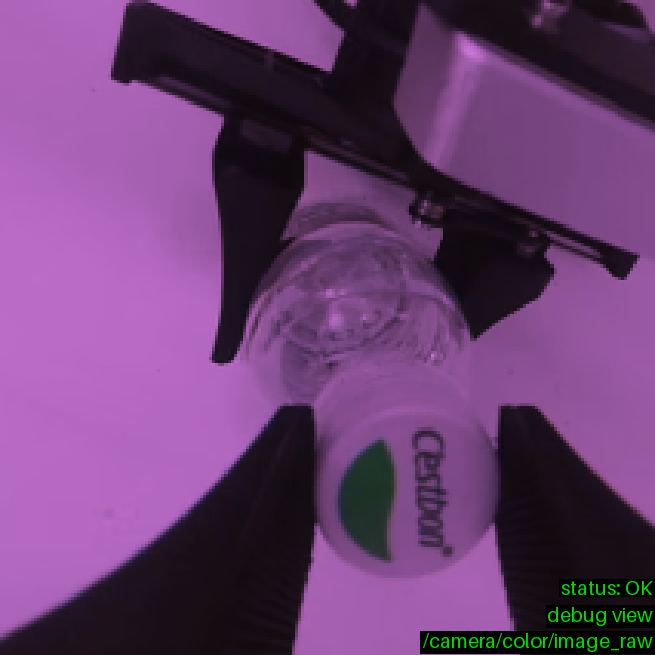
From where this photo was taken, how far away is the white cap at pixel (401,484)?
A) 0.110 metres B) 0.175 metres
A

